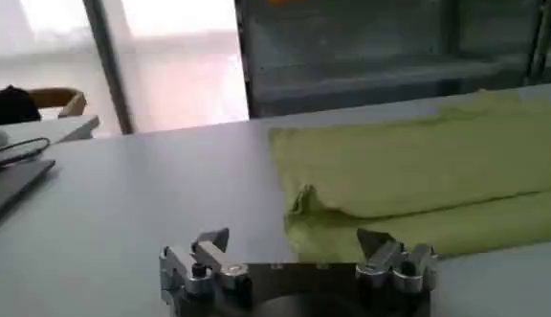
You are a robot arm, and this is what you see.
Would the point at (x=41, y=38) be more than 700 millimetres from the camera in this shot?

Yes.

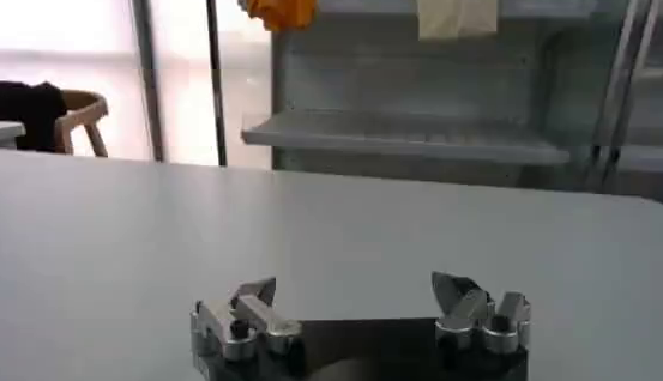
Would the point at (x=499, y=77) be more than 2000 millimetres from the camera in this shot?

No.

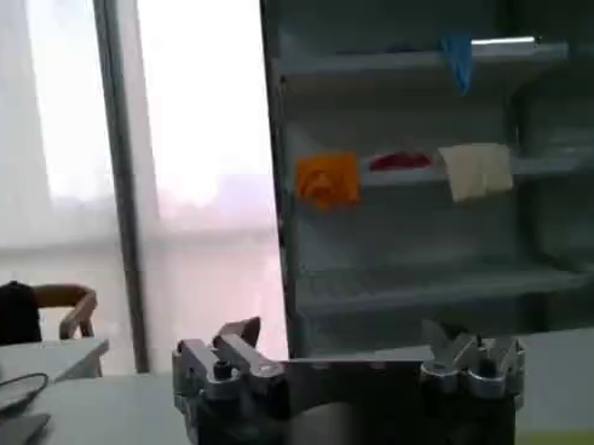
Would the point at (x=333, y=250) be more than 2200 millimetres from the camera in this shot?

No.

